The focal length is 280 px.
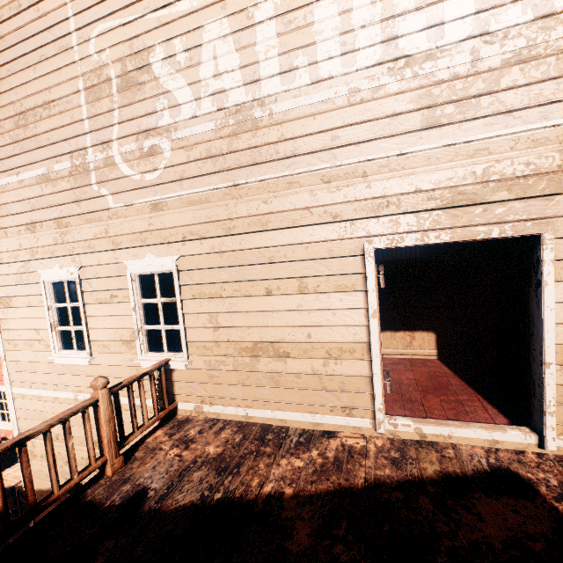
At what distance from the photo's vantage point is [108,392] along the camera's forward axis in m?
3.29

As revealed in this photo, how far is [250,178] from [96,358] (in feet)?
13.4

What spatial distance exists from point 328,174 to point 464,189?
1.47 metres

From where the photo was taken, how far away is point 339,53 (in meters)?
3.20

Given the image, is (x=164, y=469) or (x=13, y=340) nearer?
(x=164, y=469)

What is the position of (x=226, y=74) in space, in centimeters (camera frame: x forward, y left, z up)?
(365, 71, 269)

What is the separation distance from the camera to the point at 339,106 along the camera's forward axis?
325 centimetres

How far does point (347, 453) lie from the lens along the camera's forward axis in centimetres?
324

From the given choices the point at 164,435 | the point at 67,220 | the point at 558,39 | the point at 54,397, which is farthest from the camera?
the point at 54,397

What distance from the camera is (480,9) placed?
9.09 feet

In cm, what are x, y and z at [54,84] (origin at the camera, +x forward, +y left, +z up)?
(454, 367, 317)

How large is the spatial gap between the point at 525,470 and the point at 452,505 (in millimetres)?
966

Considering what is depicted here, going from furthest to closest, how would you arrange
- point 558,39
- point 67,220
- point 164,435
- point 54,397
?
1. point 54,397
2. point 67,220
3. point 164,435
4. point 558,39

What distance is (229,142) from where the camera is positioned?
3.73 m

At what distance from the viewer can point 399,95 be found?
3.07m

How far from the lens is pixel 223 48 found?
362 centimetres

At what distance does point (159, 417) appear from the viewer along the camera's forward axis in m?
4.05

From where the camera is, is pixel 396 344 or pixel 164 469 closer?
pixel 164 469

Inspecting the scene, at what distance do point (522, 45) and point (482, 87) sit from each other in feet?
1.46

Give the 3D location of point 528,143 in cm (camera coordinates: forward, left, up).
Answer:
(278, -243, 136)

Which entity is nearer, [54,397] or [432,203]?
[432,203]

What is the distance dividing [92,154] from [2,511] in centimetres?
450

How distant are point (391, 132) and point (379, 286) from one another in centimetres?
314
